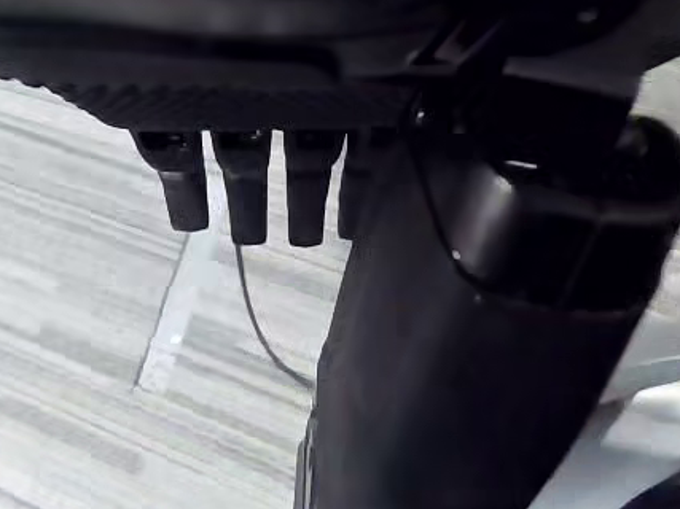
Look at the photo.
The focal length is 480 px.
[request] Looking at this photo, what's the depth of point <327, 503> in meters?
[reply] 0.077 m
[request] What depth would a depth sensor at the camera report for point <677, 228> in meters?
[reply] 0.052 m
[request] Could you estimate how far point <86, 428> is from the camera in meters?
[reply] 0.703 m
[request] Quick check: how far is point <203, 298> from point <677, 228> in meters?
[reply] 0.683 m
